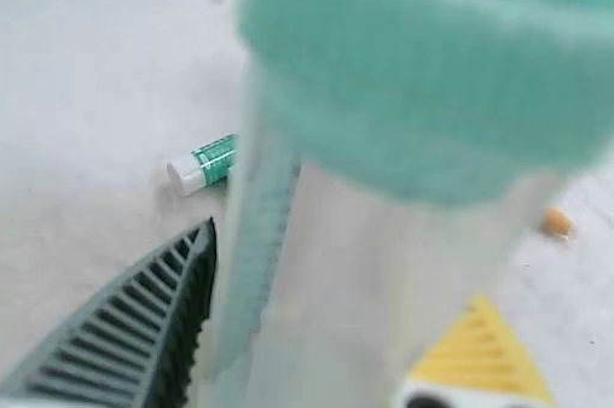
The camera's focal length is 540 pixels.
[request] Teleop here, how wide is the small green-and-white stick so I can set the jaws? Use a full sentence.
[reply] For the small green-and-white stick, the width is 2.1 cm.
[request] Distance of the small green-and-white stick from the lens? Use a full sentence.
[reply] The small green-and-white stick has a depth from the camera of 27.8 cm.
[request] What's the biggest dimension of the small green-and-white stick? Use a full sentence.
[reply] Judging from the image, the small green-and-white stick is about 3.5 cm long.
